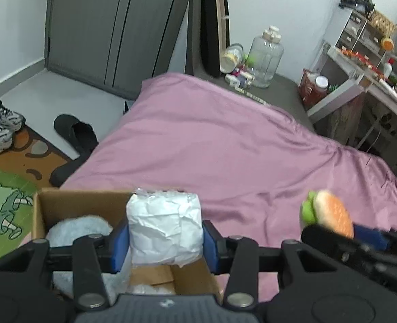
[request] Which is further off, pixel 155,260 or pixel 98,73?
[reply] Of pixel 155,260 and pixel 98,73, the more distant from the viewpoint is pixel 98,73.
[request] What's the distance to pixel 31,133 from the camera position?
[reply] The camera sees pixel 31,133 at a depth of 0.940 meters.
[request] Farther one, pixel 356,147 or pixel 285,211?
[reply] Of pixel 356,147 and pixel 285,211, the one sitting further away is pixel 356,147.
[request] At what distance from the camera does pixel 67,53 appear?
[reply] Pixel 67,53 has a depth from the camera of 1.251 meters.
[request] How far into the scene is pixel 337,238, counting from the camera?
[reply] From where the picture was taken, pixel 337,238 is about 0.140 meters away.
